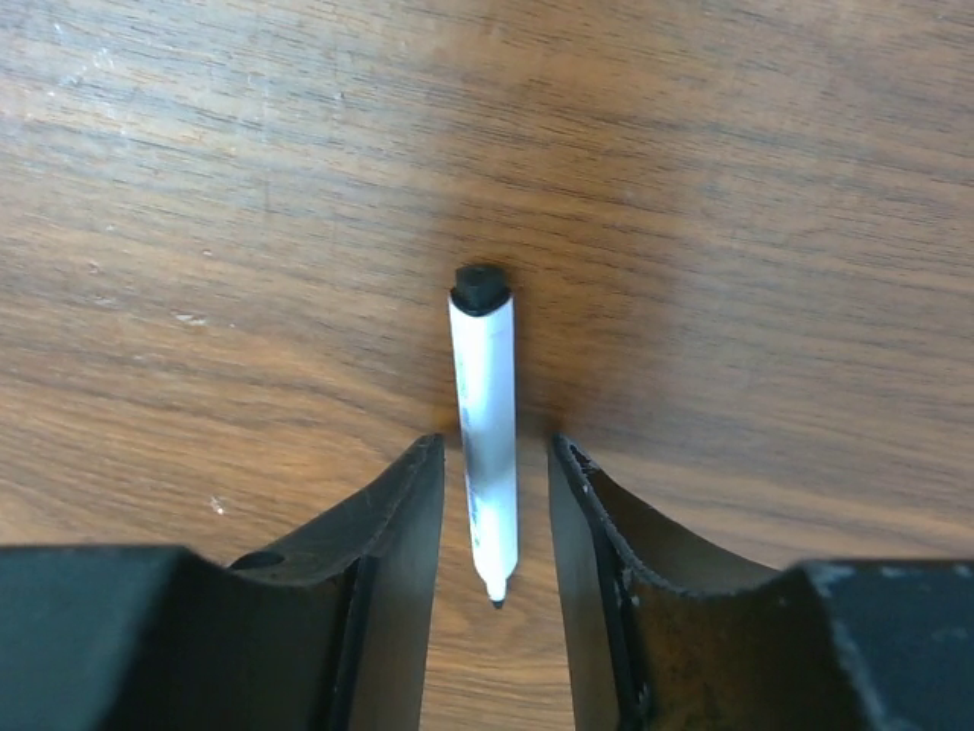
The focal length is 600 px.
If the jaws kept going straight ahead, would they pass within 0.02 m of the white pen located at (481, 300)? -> no
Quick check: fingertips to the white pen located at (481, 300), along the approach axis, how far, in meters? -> Estimated 0.009 m.
